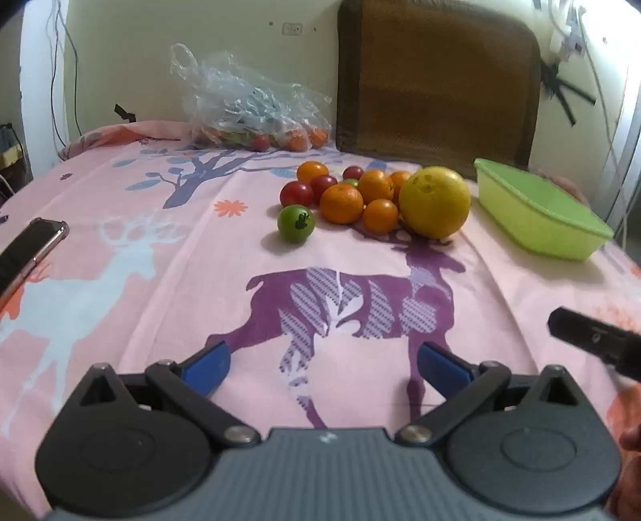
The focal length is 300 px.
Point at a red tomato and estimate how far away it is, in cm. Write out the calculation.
Location: (297, 192)
Edges: (280, 193), (313, 193)
Size in pixels = 313 - 280 = 33 px
True size ≈ 3.1 cm
Distance = focal length · true size / size in pixels = 300 · 3.1 / 33 = 28.2 cm
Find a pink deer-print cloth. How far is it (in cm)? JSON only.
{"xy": [172, 261], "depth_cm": 21.1}
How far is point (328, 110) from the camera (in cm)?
47.0
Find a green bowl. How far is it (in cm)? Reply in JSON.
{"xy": [537, 214], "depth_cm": 22.7}
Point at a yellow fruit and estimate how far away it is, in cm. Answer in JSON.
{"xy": [435, 201], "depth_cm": 23.0}
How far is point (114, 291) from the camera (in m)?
0.180
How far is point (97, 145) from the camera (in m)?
0.429
